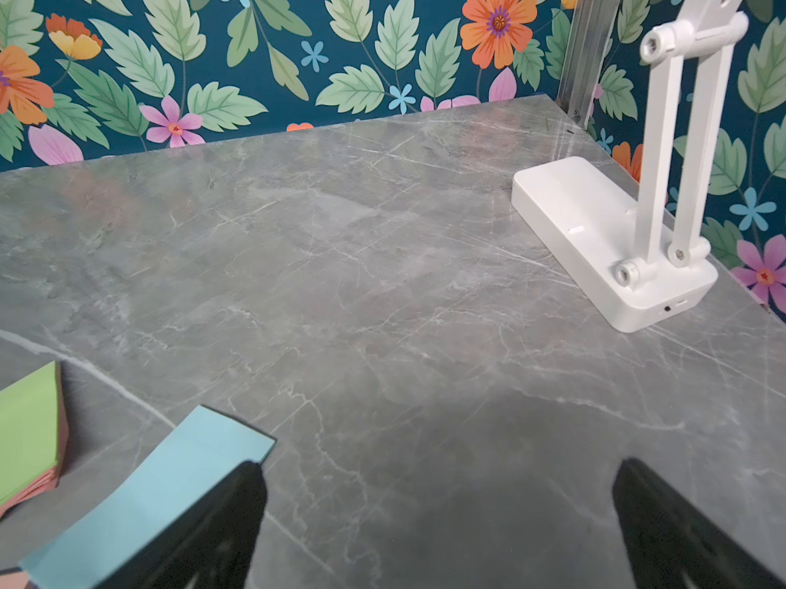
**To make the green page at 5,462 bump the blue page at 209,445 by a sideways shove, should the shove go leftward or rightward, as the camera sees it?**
Rightward

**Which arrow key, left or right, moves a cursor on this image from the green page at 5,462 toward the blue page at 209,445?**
Right

